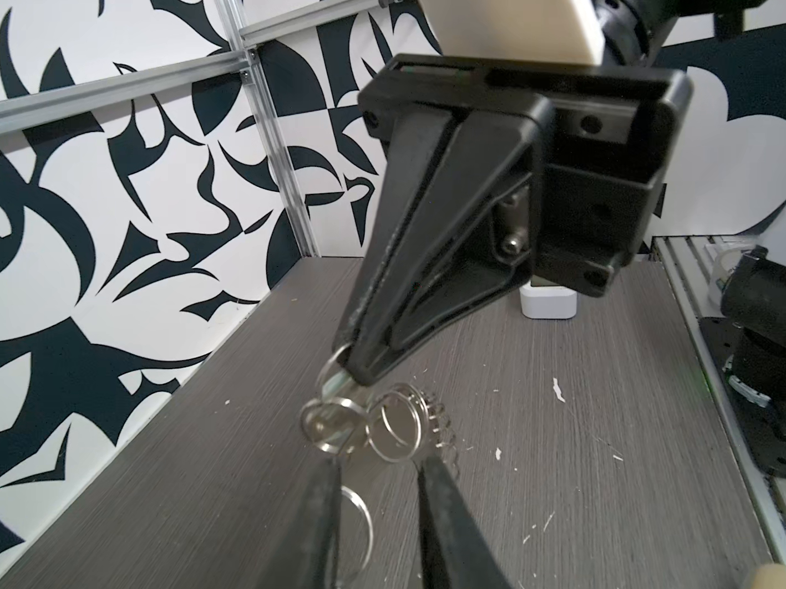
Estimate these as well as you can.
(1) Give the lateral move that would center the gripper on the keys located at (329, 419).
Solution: Left 1.3 centimeters
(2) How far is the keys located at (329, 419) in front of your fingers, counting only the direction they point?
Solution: 2.0 centimeters
